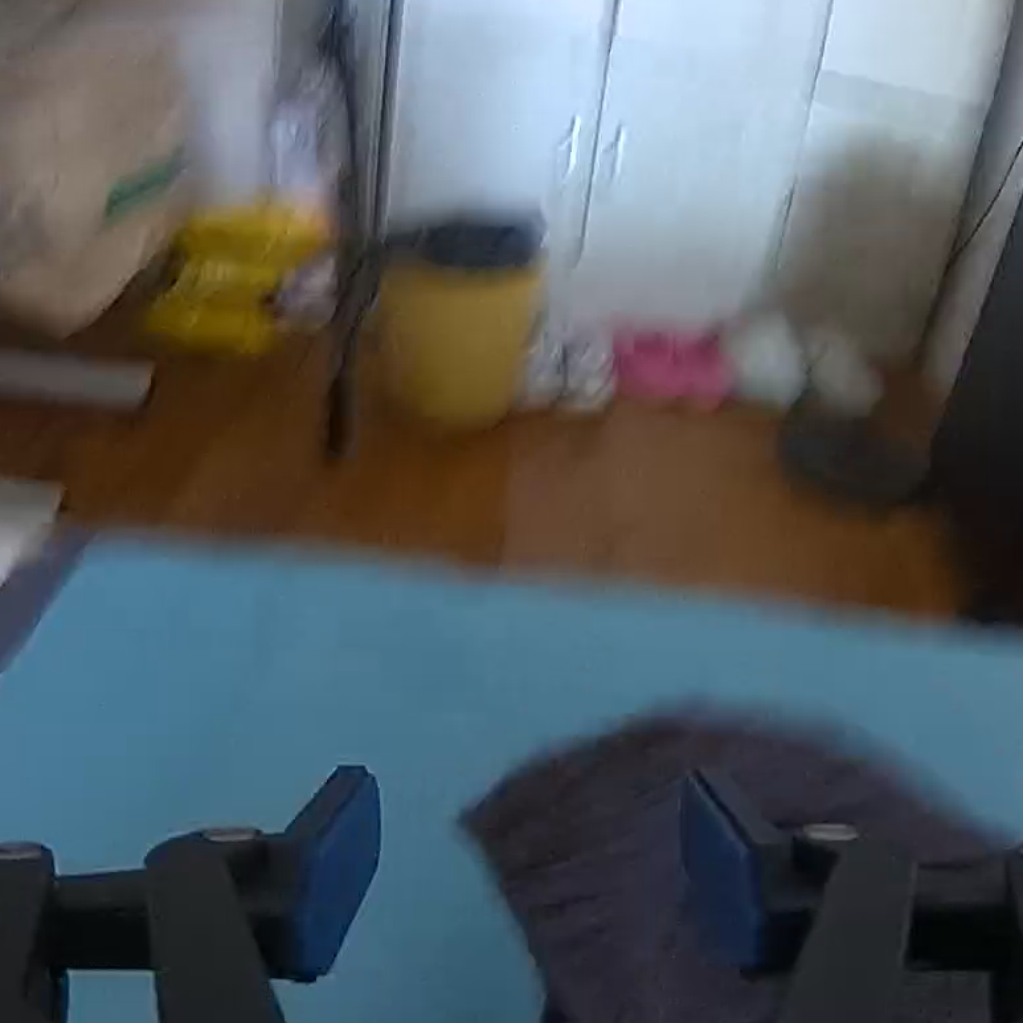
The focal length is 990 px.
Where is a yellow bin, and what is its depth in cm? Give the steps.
Position in the image: (458, 303)
Edges: (459, 221), (459, 428)
Span in the image = 428 − 221 = 207 px
Real span ≈ 27.6 cm
Distance = focal length × real span / span in the image = 990 × 27.6 / 207 = 132.0 cm
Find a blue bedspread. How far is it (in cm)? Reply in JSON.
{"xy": [187, 686], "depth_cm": 31.6}
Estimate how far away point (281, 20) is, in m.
1.37
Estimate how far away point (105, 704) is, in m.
0.30
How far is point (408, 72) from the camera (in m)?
1.35
